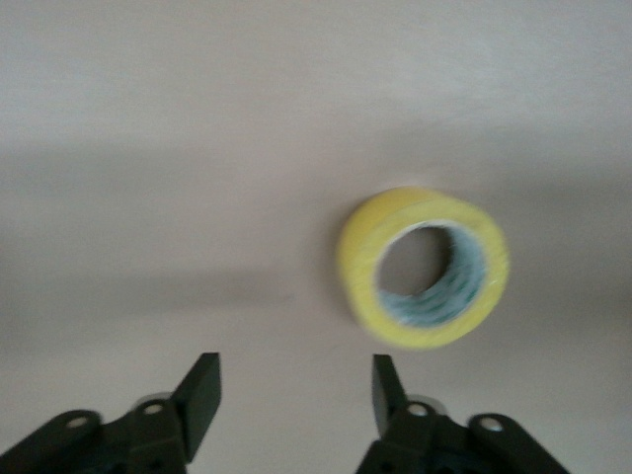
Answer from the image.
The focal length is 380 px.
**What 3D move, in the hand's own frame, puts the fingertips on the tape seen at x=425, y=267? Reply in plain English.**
Your fingertips get to the tape seen at x=425, y=267 if you move the hand 9.4 centimetres right, 2.9 centimetres up and 14.2 centimetres forward.

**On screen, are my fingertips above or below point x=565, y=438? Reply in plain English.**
The fingertips appear above point x=565, y=438 in the image.

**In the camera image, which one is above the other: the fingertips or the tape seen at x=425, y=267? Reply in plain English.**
In the camera image, the tape seen at x=425, y=267 is above the fingertips.

